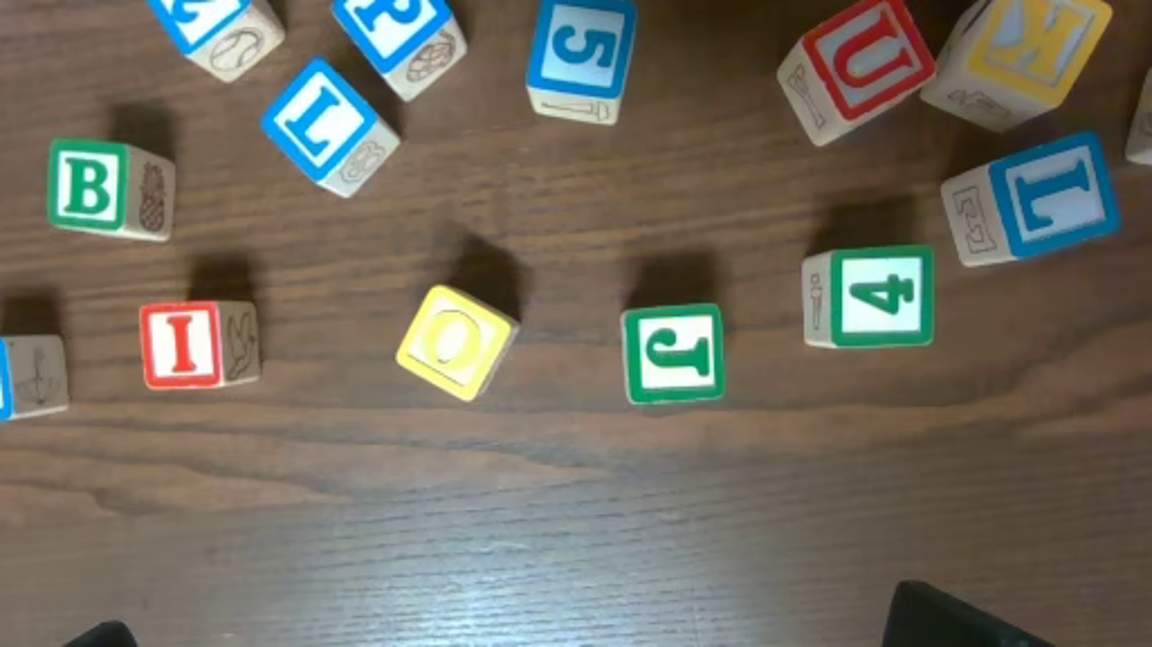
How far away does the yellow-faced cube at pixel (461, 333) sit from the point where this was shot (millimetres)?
That's 239 mm.
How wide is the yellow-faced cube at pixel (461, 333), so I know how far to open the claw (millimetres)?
Just about 31 mm.
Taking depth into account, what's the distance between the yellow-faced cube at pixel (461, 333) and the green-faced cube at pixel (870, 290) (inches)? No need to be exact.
About 5 in, straight-line.
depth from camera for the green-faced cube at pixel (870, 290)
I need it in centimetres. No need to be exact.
Close to 22 cm.
